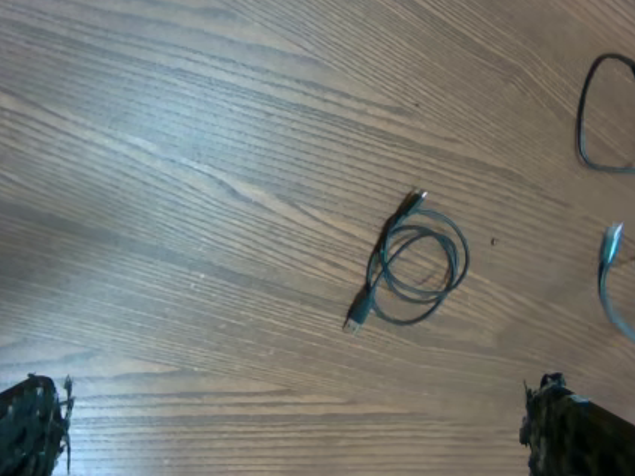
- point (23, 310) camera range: 339 millimetres
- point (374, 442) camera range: 509 millimetres
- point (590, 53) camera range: 568 millimetres
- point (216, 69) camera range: 375 millimetres
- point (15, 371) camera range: 343 millimetres
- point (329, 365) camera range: 468 millimetres
